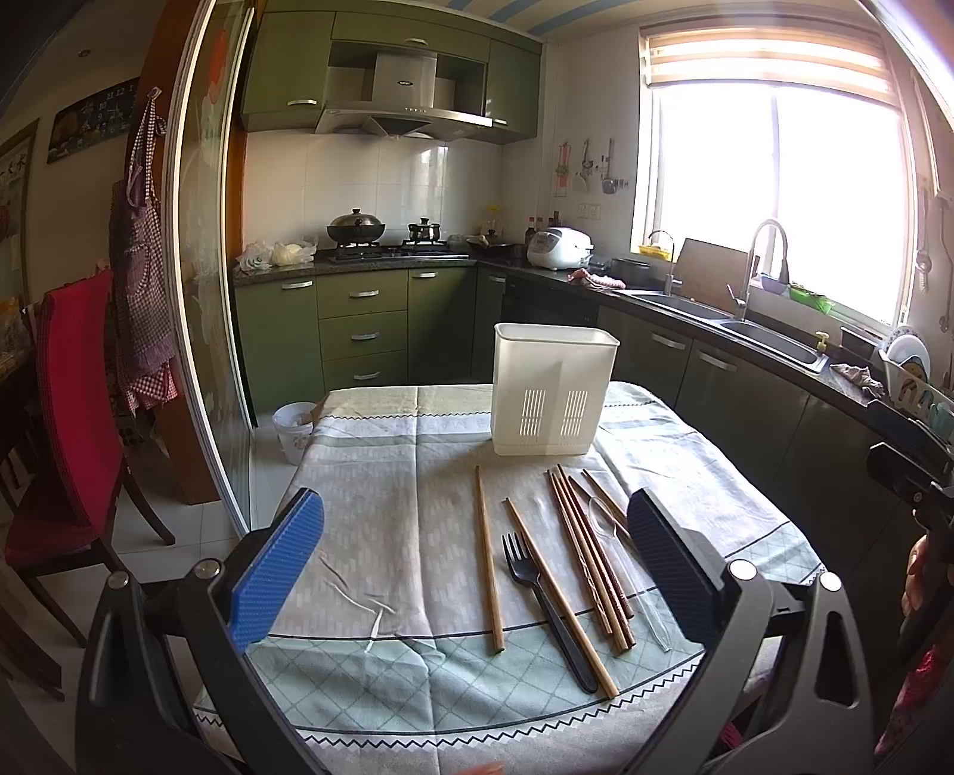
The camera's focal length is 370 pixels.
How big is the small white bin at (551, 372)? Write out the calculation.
Real size ≈ 16.4 cm
Opposite edges: (552, 454), (557, 326)
Size in the image = √((557 − 552)² + (454 − 326)²) = 128 px
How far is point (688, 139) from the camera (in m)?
1.270
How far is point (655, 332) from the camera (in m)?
1.057
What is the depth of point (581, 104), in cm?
161.1
